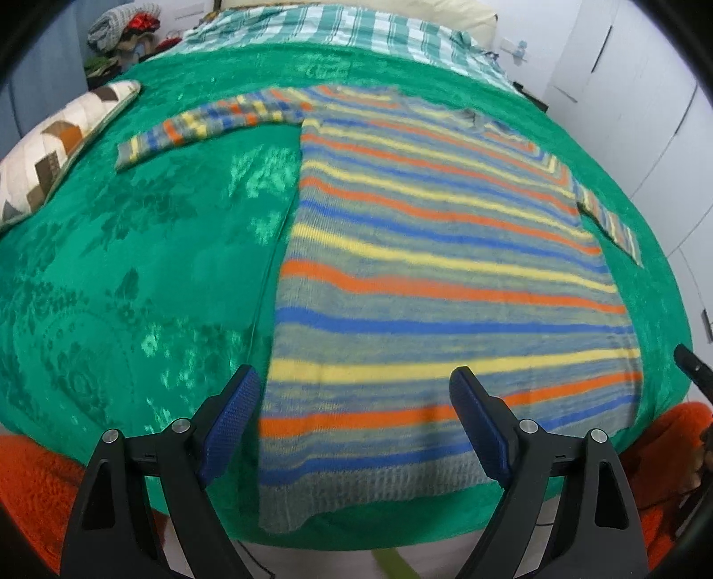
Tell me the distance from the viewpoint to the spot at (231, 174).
196 millimeters
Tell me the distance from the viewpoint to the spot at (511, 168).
304 millimeters
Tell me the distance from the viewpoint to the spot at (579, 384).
154 millimeters
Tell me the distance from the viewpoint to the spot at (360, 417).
131 millimeters
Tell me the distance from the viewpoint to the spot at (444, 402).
140 millimeters
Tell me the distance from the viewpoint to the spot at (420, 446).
129 millimeters
